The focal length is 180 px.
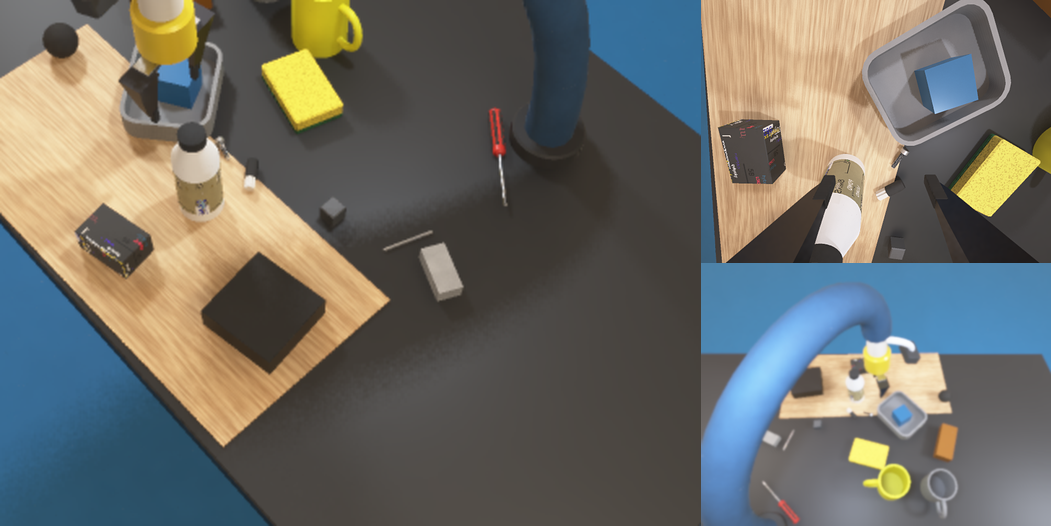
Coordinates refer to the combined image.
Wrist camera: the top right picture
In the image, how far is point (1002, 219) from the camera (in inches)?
10.85

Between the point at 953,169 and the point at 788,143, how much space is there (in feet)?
0.734

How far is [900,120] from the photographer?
21.7 cm

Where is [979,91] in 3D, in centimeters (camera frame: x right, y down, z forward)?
(12.2, -4.7, 20.7)

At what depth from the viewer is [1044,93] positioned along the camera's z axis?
21.5cm

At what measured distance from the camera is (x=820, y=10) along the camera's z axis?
182mm

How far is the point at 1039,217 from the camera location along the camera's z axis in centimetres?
27.6

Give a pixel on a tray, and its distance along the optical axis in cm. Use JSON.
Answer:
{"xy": [928, 51], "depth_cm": 19.3}

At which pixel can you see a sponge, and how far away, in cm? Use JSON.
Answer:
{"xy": [993, 175], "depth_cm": 22.2}

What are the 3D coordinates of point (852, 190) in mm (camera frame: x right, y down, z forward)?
(-23, 57, 171)

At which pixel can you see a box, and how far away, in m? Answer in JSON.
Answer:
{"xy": [753, 151], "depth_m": 0.192}

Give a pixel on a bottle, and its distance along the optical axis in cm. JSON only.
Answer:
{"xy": [841, 210], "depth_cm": 14.4}

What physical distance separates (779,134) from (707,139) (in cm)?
135.8

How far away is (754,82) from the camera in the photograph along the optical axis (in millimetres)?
203

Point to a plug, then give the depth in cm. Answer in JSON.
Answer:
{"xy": [890, 190], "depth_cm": 23.7}

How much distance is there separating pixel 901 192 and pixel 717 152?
25.2 centimetres

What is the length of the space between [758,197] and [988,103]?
1.046 ft

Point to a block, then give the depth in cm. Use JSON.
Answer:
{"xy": [947, 83], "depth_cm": 16.3}

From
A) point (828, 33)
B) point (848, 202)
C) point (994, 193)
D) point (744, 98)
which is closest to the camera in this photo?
point (848, 202)

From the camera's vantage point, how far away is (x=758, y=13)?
0.596 feet

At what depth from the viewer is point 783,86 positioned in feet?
0.672

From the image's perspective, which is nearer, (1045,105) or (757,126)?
(757,126)
